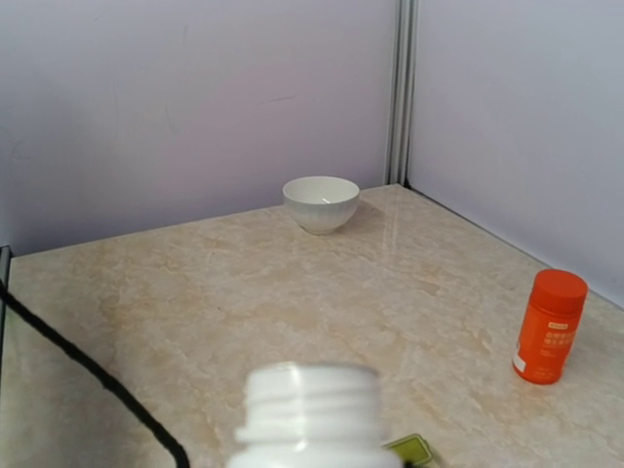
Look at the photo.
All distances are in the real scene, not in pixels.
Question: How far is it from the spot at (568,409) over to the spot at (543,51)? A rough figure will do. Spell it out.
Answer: forty-nine centimetres

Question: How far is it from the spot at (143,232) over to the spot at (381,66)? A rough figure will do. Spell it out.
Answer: fifty-three centimetres

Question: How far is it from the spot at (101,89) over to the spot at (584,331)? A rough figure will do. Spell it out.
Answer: seventy-four centimetres

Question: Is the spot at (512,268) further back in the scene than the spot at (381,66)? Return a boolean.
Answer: false

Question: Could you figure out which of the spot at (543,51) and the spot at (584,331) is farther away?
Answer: the spot at (543,51)

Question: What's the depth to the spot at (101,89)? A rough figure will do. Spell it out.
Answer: seventy-one centimetres

